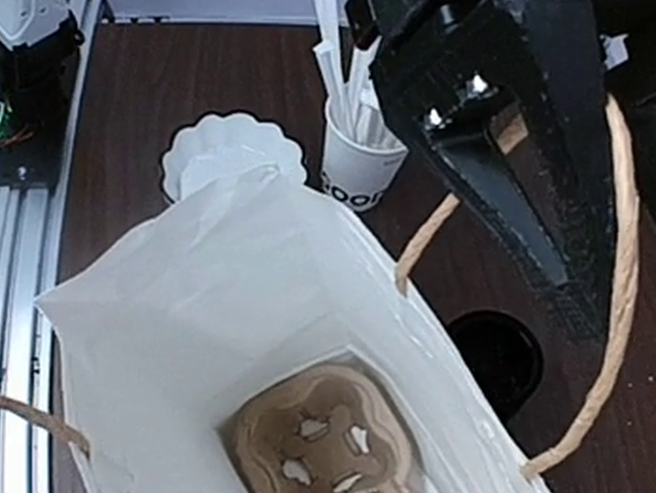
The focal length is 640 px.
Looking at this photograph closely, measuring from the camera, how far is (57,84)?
602 mm

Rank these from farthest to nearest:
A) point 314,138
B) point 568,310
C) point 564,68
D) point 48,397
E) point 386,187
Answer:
point 314,138 > point 386,187 > point 48,397 > point 568,310 > point 564,68

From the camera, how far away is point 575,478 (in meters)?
0.522

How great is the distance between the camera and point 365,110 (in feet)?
1.660

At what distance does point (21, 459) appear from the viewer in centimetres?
45.6

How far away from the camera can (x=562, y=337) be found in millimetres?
599

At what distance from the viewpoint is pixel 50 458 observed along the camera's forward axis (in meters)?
0.463

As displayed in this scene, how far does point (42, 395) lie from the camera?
19.19 inches

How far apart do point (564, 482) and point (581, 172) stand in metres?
0.484

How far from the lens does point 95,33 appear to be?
71.3 cm

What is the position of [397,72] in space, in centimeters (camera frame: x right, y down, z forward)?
(1.7, -4.3, 15.5)

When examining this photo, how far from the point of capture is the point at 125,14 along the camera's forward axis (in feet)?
2.611

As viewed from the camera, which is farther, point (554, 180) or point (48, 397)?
point (48, 397)

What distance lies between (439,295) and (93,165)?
1.196 feet

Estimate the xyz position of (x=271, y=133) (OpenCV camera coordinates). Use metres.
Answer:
(-0.056, -0.110, 0.618)

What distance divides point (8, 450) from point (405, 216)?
43.1 cm

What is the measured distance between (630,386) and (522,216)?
520mm

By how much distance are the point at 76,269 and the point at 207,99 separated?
0.791 ft

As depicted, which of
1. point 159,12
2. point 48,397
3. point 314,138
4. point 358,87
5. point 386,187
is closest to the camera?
point 48,397

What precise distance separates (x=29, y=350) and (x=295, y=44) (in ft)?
1.529

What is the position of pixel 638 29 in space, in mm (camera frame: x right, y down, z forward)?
(85, -61, 156)

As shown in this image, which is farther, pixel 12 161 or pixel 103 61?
pixel 103 61

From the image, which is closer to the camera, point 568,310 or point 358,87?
point 568,310
